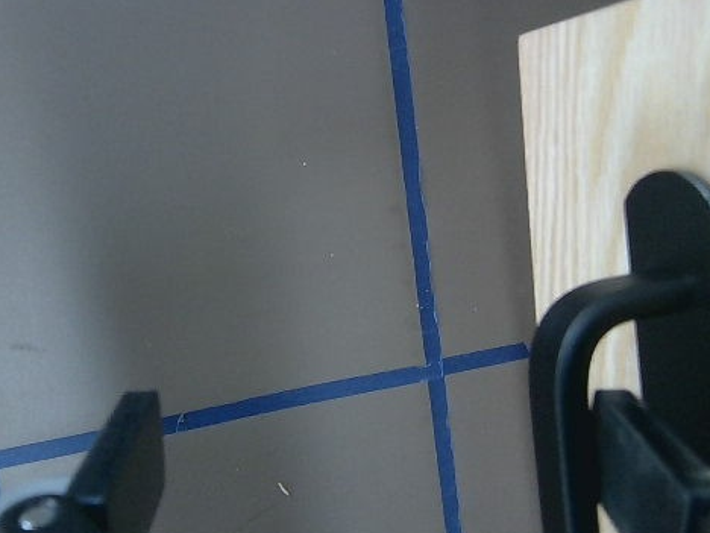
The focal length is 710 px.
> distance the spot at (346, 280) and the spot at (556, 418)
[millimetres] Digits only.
233
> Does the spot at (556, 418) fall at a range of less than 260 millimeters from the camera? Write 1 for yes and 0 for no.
1
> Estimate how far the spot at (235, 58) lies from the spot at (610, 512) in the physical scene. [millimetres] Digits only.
272
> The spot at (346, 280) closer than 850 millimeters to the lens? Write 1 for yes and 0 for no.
1
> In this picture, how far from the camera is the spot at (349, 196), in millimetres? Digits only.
365
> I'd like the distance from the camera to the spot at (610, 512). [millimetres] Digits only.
137
